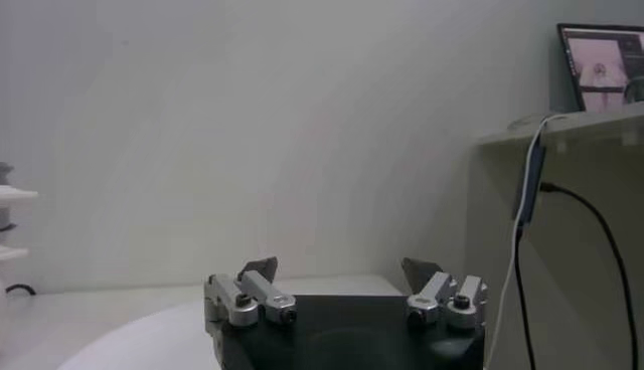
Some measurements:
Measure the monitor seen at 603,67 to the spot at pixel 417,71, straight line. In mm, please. approx 468 millimeters
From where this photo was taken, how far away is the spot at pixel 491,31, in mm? That's 744 millimeters.
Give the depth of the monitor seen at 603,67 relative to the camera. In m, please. I'd estimate 0.778 meters.
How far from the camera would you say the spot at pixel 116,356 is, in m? Approximately 0.334 meters.
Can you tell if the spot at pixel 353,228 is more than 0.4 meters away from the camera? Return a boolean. True
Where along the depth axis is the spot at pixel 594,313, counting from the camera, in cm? It's roughly 82.6 centimeters from the lens.
